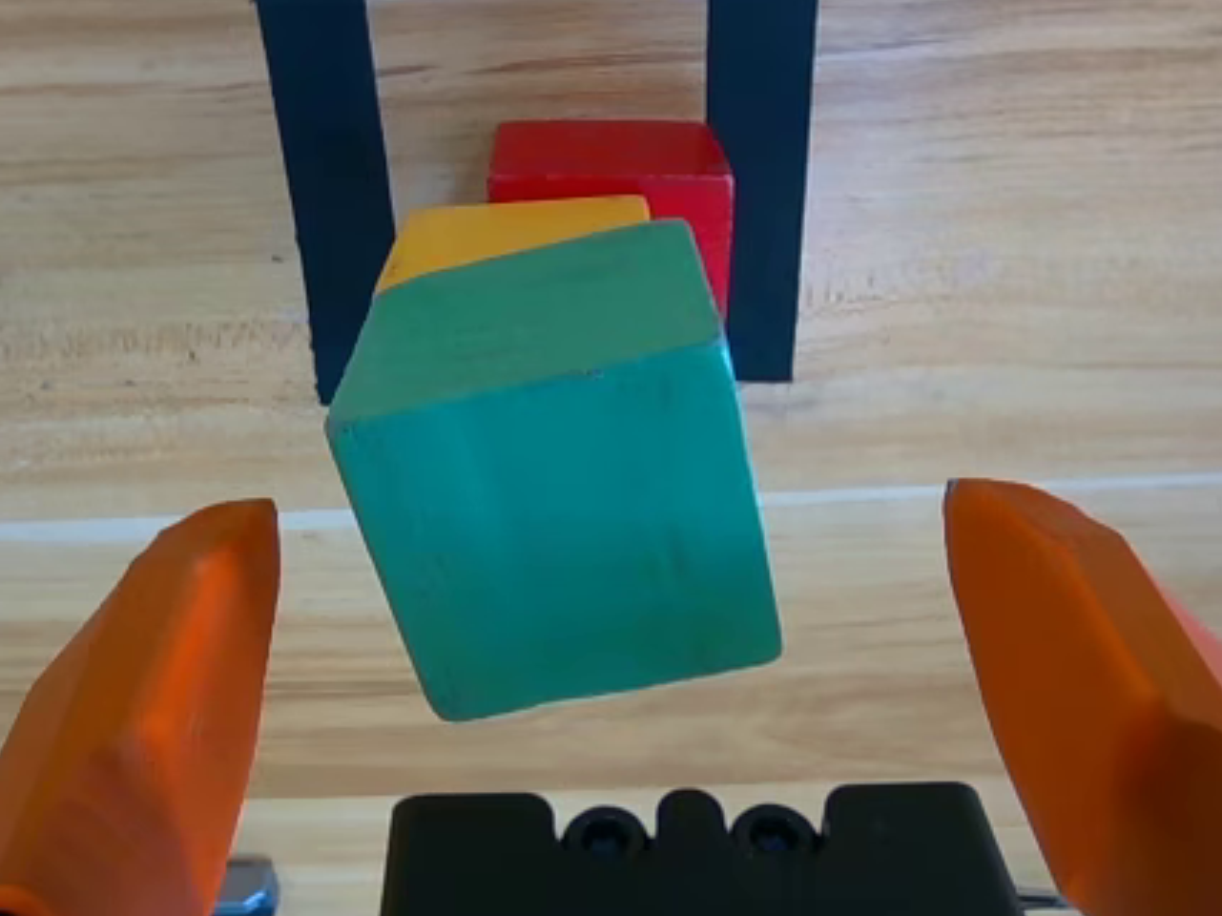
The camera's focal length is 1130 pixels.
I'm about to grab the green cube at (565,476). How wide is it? About 0.040 metres.
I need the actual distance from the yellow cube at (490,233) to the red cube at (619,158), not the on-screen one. ~0.044 metres
